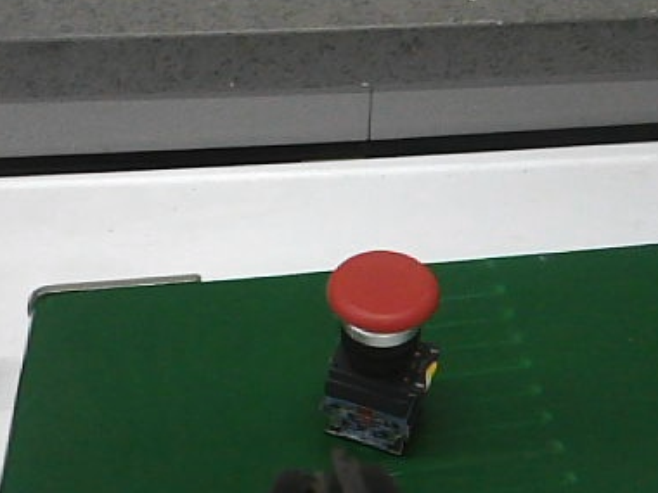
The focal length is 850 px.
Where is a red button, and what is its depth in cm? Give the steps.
Pixel: (383, 291)
Opposite edges: (328, 292), (438, 292)
Apparent size = 438 - 328 = 110 px
True size ~ 3.8 cm
Depth = focal length * true size / apparent size = 850 * 3.8 / 110 = 29.4 cm
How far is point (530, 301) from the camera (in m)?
0.39
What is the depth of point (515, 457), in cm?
33.1
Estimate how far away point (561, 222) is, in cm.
53.6
